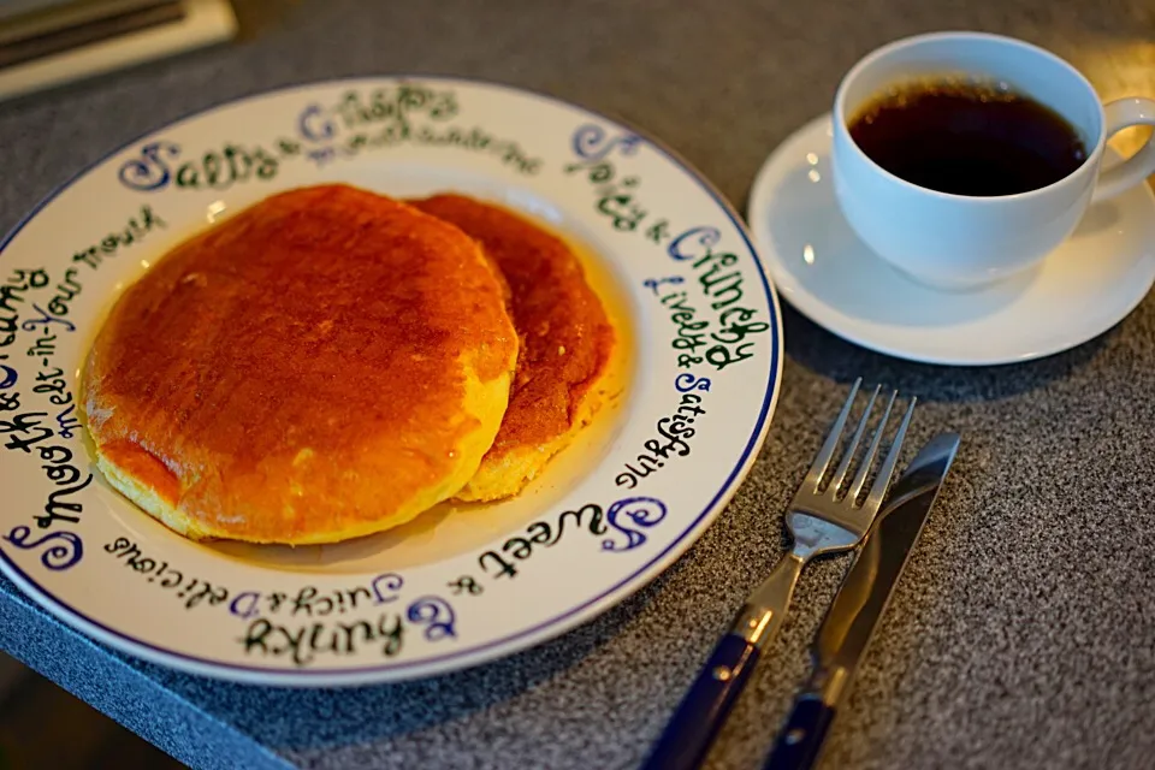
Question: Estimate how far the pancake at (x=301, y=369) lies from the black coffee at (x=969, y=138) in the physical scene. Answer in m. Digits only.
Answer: 0.248

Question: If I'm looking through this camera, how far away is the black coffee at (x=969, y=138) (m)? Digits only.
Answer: 0.539

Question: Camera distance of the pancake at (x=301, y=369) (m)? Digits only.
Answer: 0.484

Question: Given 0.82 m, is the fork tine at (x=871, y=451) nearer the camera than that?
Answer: Yes.

